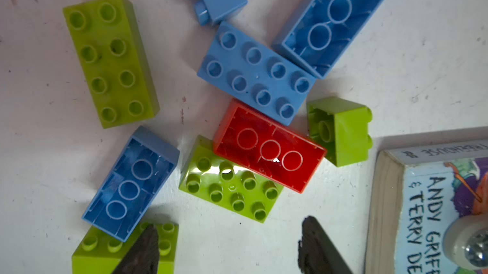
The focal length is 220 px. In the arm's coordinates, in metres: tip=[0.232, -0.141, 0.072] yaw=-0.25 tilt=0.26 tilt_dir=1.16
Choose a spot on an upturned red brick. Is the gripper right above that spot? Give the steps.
Upturned red brick: pixel (269, 145)
Going straight down, the gripper lands at: (207, 184)
Gap right in the picture ≈ 0.038 m
Gap up in the picture ≈ 0.024 m
Picture right, in the arm's axes = (cos(yaw), sin(yaw)) = (cos(-0.25), sin(-0.25)) = (0.969, -0.247)
Picture up, in the arm's axes = (-sin(yaw), cos(yaw)) = (0.247, 0.969)
Move = gap right × picture right + gap up × picture up = 0.038 × (0.969, -0.247) + 0.024 × (0.247, 0.969) = (0.043, 0.014) m
New position = tip + move = (0.232, -0.141) + (0.043, 0.014) = (0.275, -0.127) m
Length of the move = √(0.043² + 0.014²) = 0.045 m
Lined up (within 0.02 m)? 0.045 ≥ 0.02, so no
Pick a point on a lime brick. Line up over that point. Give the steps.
Lime brick: pixel (101, 257)
Going straight down, the gripper lands at: (207, 184)
Gap right in the picture ≈ -0.067 m
Gap up in the picture ≈ -0.040 m
Picture right, in the arm's axes = (cos(yaw), sin(yaw)) = (cos(-0.25), sin(-0.25)) = (0.969, -0.247)
Picture up, in the arm's axes = (-sin(yaw), cos(yaw)) = (0.247, 0.969)
Move = gap right × picture right + gap up × picture up = -0.067 × (0.969, -0.247) + (-0.040) × (0.247, 0.969) = (-0.075, -0.022) m
New position = tip + move = (0.232, -0.141) + (-0.075, -0.022) = (0.157, -0.163) m
Length of the move = √((-0.075)² + (-0.022)²) = 0.078 m
Lined up before moving (within 0.02 m)? 0.078 ≥ 0.02, so no
